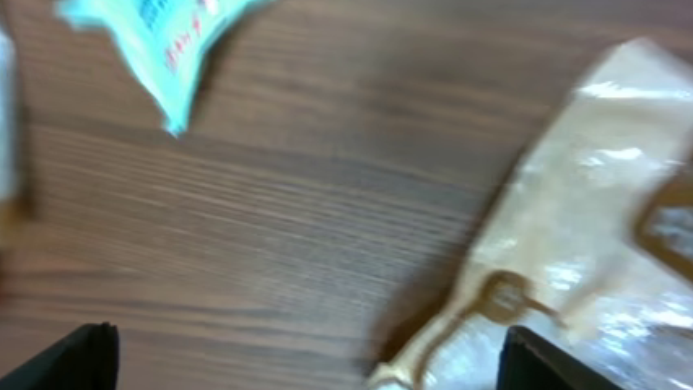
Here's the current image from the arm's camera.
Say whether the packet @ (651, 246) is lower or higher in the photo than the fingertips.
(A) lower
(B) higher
B
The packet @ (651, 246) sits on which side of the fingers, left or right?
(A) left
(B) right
B
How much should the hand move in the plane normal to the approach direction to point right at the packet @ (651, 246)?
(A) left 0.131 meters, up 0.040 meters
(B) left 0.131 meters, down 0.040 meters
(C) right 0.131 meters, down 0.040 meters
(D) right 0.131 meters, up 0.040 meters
C
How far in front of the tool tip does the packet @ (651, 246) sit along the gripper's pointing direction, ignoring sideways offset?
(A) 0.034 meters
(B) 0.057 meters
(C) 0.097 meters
C
